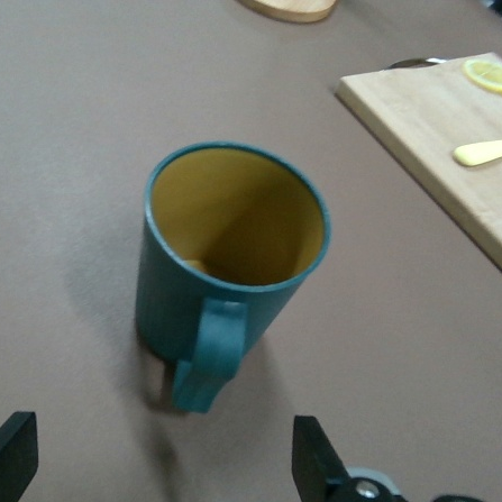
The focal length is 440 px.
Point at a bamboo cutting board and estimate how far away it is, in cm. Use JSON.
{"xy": [426, 111], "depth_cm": 40.8}
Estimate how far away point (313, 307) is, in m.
0.282
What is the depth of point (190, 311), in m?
0.184
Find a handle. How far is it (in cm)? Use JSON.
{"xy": [201, 376], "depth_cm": 17.2}
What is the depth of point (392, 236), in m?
0.331
